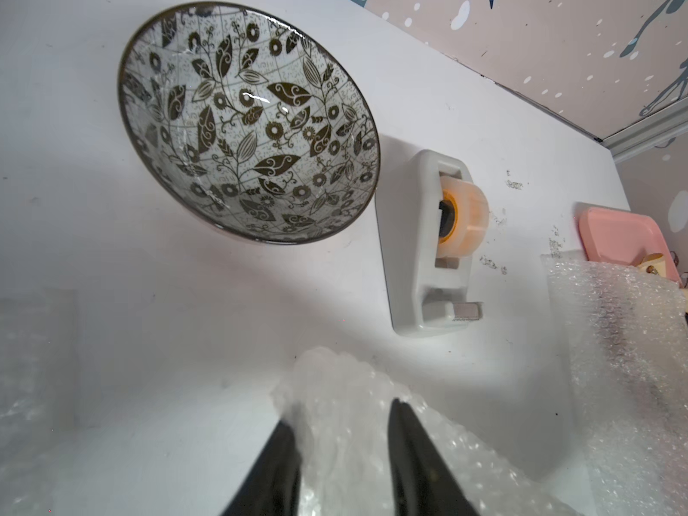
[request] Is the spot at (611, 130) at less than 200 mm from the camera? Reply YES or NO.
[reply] NO
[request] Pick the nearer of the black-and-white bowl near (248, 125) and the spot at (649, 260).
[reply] the black-and-white bowl near (248, 125)
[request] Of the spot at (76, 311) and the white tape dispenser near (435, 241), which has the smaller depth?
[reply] the spot at (76, 311)
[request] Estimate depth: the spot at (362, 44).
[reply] about 265 mm
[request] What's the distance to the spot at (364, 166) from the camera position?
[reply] about 159 mm
